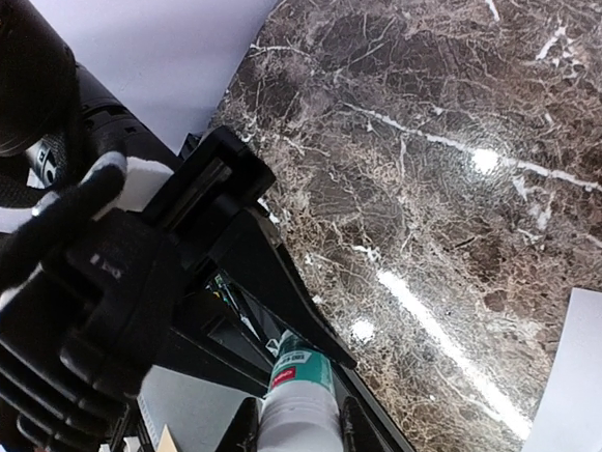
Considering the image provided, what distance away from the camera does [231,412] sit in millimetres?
401

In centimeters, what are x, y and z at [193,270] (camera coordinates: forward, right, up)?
(11.9, -3.7, -1.5)

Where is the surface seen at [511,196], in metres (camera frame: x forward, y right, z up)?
(0.221, 0.149, 0.021)

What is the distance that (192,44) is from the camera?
1.631 feet

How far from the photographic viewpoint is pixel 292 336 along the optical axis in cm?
14.2

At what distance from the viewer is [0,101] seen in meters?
0.081

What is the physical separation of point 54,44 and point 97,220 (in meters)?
0.092

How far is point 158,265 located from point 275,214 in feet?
1.100

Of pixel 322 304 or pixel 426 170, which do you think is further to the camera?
pixel 322 304

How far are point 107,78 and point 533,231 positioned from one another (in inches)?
22.53

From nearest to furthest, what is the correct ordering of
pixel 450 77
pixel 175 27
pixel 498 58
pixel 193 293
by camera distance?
pixel 193 293, pixel 498 58, pixel 450 77, pixel 175 27

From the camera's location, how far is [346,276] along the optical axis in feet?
1.037

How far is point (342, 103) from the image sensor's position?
35.3 cm

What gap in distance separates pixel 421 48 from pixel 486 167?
0.446 feet

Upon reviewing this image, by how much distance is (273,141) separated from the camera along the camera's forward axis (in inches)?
16.73

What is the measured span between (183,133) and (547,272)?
584 millimetres

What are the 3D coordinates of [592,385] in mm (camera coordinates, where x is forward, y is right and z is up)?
(156, 184, -99)

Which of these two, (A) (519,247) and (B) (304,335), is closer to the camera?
(B) (304,335)

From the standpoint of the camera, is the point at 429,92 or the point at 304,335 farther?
the point at 429,92

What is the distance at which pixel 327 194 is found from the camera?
34.8 centimetres

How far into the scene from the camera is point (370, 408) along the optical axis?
0.272 meters

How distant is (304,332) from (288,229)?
0.842ft

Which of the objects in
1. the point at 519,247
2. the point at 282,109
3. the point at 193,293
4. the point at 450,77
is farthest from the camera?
the point at 282,109
